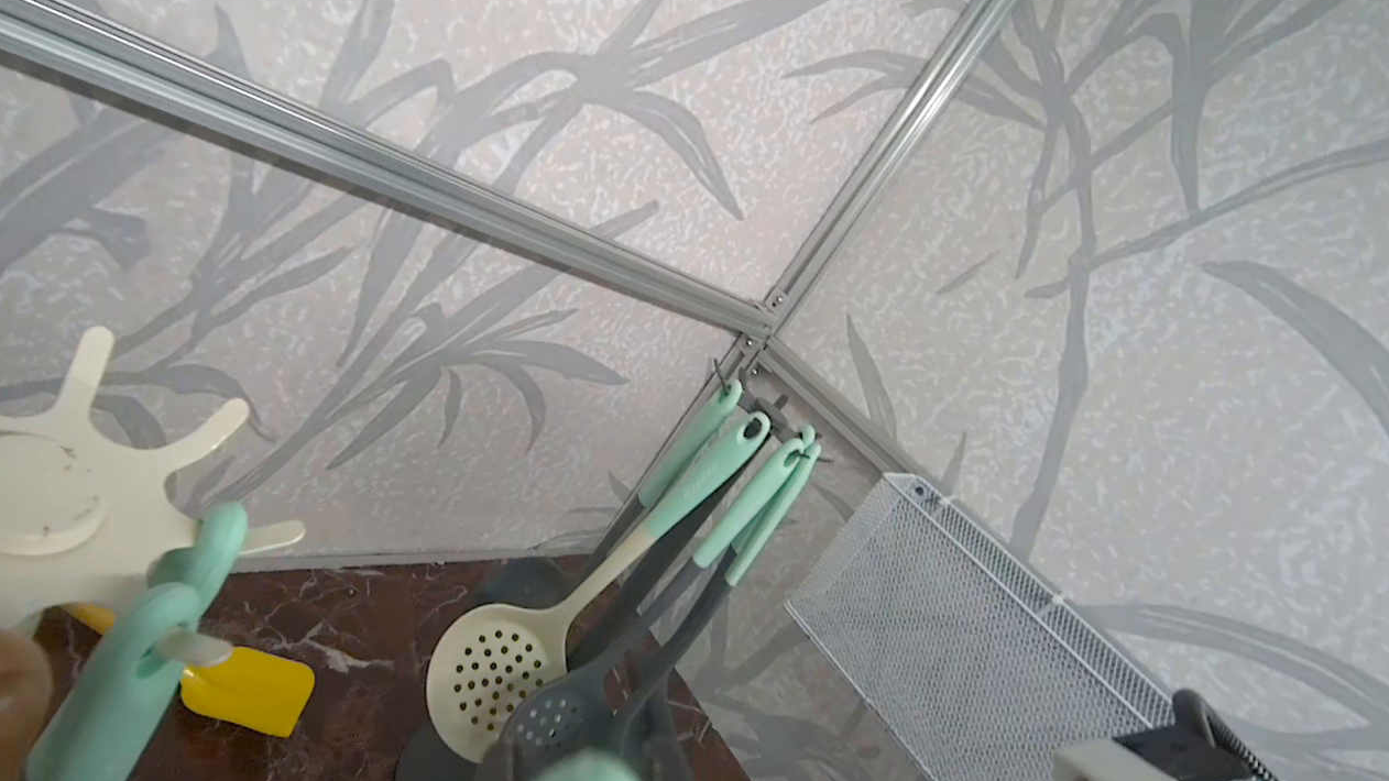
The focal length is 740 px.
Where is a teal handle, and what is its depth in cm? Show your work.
Location: (720, 405)
Edges: (640, 500), (740, 383)
Apparent size = √((740 − 640)² + (500 − 383)²) = 154 px
Physical size ≈ 11.0 cm
Distance from the camera = focal length × physical size ÷ apparent size = 740 × 11.0 ÷ 154 = 52.9 cm
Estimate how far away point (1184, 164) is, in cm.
71.2
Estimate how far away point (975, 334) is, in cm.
81.5
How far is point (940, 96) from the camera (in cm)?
87.1
